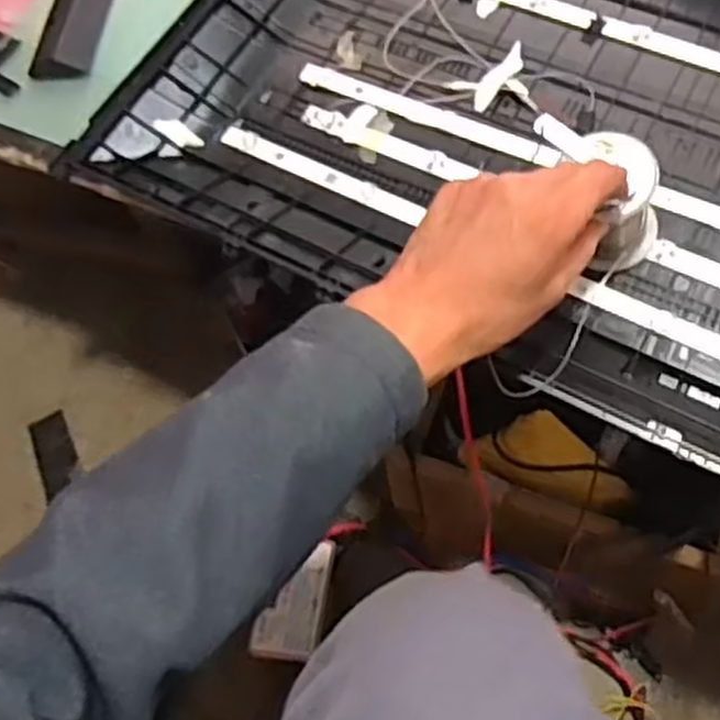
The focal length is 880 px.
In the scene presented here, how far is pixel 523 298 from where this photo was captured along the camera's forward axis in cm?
43.3

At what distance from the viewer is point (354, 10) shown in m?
0.683

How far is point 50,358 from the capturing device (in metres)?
0.947

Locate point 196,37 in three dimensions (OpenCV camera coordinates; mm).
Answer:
(-123, -244, 663)

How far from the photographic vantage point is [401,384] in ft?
1.350

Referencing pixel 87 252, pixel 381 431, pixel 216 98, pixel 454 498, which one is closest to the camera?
pixel 381 431

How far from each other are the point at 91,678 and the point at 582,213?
0.933ft

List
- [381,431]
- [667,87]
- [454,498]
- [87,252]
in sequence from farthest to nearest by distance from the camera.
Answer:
[87,252] > [454,498] > [667,87] > [381,431]

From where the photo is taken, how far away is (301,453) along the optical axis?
1.284 feet

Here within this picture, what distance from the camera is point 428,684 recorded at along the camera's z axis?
0.310 m

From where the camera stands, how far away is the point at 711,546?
65.6 centimetres

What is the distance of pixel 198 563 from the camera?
371mm

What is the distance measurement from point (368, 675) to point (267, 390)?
5.07 inches

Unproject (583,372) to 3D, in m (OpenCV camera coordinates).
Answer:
(0.129, 0.007, 0.501)

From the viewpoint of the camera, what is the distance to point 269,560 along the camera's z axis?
38.8 centimetres

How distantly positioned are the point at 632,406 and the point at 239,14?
425 mm

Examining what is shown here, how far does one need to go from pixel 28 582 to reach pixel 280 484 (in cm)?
9.7

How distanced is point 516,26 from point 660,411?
322 mm

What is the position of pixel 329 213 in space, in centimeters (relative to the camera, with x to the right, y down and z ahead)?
(-2.0, -10.1, 60.5)

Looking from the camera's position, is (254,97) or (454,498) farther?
(454,498)

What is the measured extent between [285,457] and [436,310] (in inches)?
3.98

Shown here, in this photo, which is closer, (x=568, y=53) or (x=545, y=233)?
(x=545, y=233)
